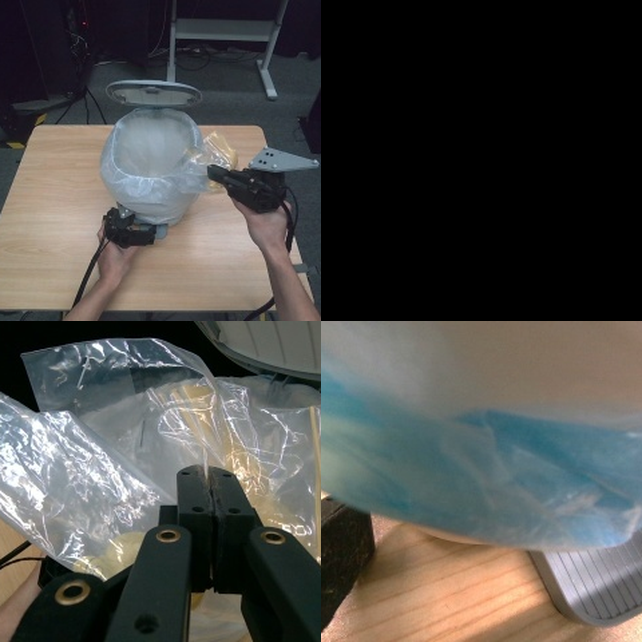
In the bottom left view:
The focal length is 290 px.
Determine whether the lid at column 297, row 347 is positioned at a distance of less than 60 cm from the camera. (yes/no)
yes
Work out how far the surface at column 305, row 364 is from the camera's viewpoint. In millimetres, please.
Its depth is about 252 mm.
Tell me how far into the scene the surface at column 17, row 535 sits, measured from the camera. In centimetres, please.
The camera is 50.4 cm from the surface at column 17, row 535.
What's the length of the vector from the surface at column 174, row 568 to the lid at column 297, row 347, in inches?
Looks like 10.0 in.
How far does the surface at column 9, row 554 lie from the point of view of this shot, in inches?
About 12.6 in from the camera.
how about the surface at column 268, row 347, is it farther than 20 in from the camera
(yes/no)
no
